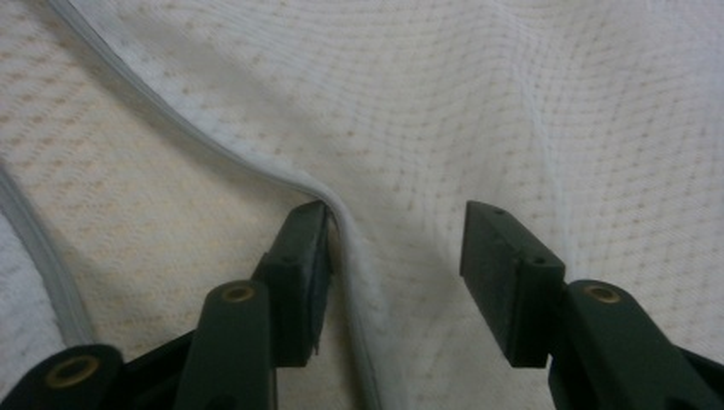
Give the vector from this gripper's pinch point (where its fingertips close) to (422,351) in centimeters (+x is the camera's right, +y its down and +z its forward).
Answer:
(1.0, 3.7, 0.2)

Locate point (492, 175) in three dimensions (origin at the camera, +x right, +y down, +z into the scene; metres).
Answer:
(0.049, -0.012, 0.137)

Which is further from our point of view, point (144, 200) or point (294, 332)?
point (144, 200)

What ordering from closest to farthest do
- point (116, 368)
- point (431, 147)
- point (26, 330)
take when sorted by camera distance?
point (116, 368) → point (26, 330) → point (431, 147)

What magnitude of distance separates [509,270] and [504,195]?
0.213 ft

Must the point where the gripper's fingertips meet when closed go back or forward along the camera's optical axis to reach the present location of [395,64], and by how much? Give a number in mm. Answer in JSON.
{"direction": "forward", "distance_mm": 44}

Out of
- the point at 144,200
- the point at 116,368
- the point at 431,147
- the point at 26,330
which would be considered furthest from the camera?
the point at 431,147

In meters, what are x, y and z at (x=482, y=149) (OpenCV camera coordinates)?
(0.047, -0.022, 0.143)

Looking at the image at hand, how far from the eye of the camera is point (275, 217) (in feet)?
0.382

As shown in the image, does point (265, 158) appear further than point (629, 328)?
Yes

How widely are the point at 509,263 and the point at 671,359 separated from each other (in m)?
0.030

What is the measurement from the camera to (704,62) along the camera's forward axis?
0.595 feet

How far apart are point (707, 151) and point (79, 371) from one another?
0.229 metres

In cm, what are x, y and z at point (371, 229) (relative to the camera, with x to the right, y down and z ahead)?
(0.4, 0.8, 12.2)

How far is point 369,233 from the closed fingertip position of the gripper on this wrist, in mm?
11

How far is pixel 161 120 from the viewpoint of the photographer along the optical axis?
112mm

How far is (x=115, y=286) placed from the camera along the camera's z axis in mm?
97

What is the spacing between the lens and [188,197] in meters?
0.113

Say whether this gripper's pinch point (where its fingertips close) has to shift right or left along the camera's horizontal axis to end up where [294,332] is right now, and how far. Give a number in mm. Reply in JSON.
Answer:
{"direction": "left", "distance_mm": 23}

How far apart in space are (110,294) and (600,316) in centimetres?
11.2

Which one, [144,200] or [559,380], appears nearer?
[559,380]

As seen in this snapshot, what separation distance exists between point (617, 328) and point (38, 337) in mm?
123

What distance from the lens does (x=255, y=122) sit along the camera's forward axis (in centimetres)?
12.0

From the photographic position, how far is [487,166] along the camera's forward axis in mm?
139

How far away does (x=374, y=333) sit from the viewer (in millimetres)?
109

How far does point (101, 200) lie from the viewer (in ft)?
0.326

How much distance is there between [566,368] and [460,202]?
0.072 m
